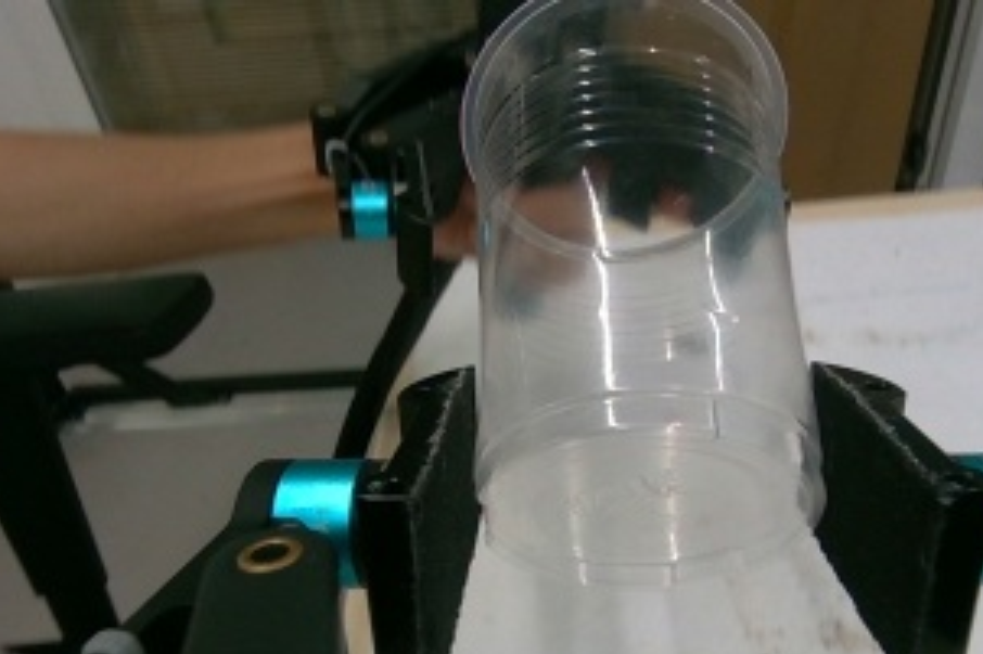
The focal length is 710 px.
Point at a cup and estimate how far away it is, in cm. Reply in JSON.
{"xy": [649, 434], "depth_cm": 8.2}
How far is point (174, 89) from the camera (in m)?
2.270
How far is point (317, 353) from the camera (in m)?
1.686
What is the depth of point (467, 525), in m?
0.097
